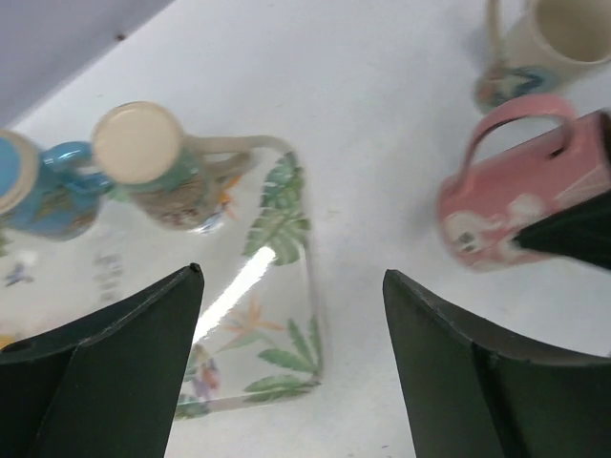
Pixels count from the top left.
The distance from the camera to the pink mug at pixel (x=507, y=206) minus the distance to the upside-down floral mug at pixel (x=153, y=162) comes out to -6.0 cm.
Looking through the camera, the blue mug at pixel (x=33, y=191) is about 33.0 cm away.
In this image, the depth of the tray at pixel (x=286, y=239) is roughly 44.2 cm.
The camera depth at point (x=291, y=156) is 45.8 cm.
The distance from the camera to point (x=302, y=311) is 43.0 cm.
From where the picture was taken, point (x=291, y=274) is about 43.6 cm away.
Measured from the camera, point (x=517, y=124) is 47.8 cm away.
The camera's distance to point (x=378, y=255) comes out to 44.6 cm.
